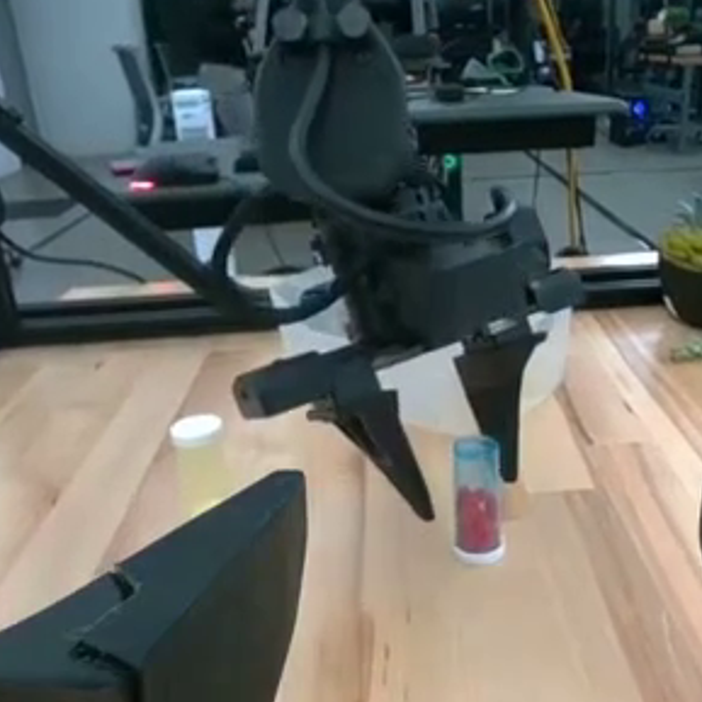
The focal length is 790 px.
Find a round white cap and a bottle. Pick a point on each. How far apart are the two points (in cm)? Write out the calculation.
Round white cap: at (193, 431), depth ≈ 41.7 cm
Bottle: at (479, 484), depth ≈ 39.7 cm
Gap in the image plane ≈ 15.2 cm
Depth gap = 41.7 - 39.7 = 2.0 cm
Distance = sqrt(gap in the image plane^2 + depth gap^2) = sqrt(15.2^2 + 2.0^2) = 15.3 cm
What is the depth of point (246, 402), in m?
0.35
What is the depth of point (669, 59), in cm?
461.2
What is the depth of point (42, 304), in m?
0.76
